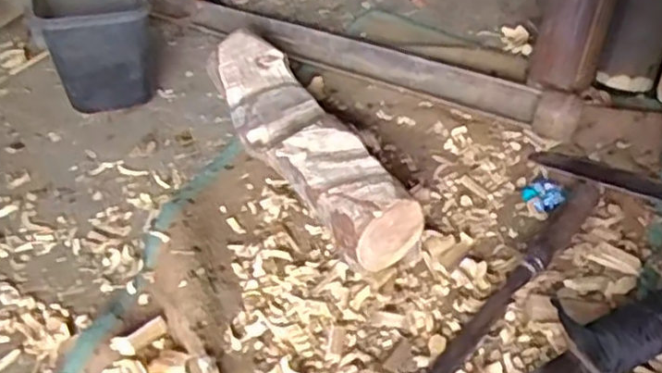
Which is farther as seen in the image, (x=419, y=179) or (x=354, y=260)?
(x=419, y=179)

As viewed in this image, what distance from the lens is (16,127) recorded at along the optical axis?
29.73 inches

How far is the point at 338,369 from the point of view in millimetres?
545

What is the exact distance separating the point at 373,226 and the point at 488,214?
140 millimetres

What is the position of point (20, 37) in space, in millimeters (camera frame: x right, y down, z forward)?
(-378, -182, 857)

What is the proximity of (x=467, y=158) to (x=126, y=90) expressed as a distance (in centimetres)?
36.2

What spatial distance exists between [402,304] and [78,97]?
0.406 m

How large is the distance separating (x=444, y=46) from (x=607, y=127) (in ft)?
0.677

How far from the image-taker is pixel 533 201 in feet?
2.144

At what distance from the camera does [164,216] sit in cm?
63.1

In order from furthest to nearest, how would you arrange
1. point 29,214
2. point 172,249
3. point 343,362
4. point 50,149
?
point 50,149
point 29,214
point 172,249
point 343,362

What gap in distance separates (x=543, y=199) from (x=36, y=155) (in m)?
0.505

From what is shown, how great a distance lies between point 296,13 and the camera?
893mm

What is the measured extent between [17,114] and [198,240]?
11.92 inches

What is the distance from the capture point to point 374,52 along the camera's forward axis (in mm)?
779

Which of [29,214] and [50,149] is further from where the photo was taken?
[50,149]

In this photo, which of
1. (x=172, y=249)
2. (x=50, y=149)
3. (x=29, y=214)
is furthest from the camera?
(x=50, y=149)

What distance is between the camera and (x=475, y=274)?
1.953 ft

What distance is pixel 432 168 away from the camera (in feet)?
2.277

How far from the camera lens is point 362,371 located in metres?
0.539

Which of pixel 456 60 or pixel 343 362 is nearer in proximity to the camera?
pixel 343 362

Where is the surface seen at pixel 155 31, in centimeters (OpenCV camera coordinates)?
(-21.5, -19.0, 86.1)

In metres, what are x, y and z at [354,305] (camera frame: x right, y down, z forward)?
(0.019, 0.098, 0.584)
